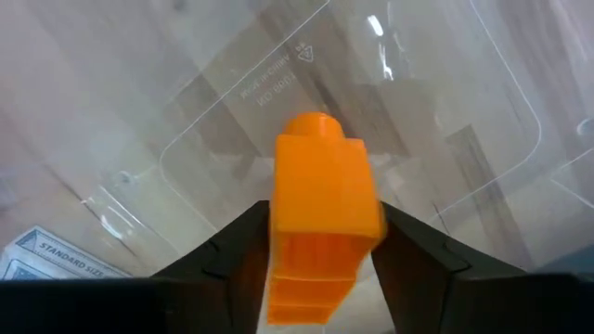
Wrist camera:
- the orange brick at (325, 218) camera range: 84 mm
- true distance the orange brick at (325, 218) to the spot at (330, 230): 4 mm
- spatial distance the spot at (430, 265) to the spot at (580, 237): 149 mm
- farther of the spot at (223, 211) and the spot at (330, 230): the spot at (223, 211)
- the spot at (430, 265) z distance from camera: 65 mm
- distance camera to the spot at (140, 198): 155 mm
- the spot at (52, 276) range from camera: 156 mm
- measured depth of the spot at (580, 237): 155 mm
